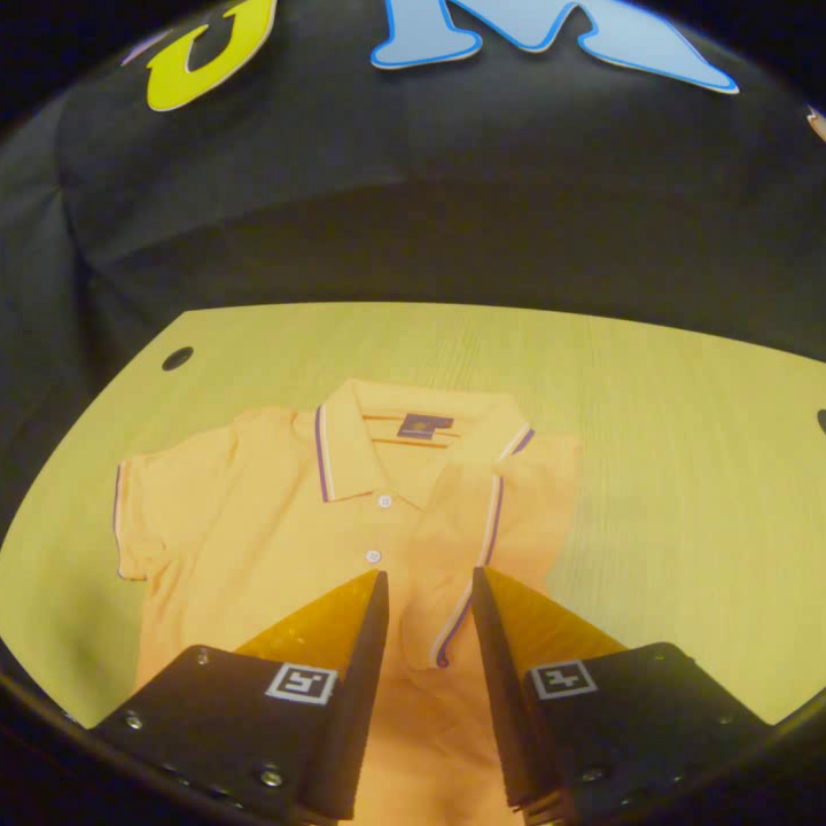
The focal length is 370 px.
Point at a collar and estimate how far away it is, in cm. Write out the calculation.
Position in the image: (490, 417)
Endpoints: (316, 438), (513, 453)
Size in pixels = √((513 − 316)² + (453 − 438)²) = 198 px
Real size ≈ 15.5 cm
Distance from the camera = focal length × real size ÷ size in pixels = 370 × 15.5 ÷ 198 = 29.0 cm
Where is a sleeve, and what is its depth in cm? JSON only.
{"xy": [174, 483], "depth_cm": 27.7}
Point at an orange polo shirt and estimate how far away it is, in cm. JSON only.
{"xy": [404, 480], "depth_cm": 25.8}
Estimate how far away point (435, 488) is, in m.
0.249
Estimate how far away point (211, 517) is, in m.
0.246
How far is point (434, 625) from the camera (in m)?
0.169
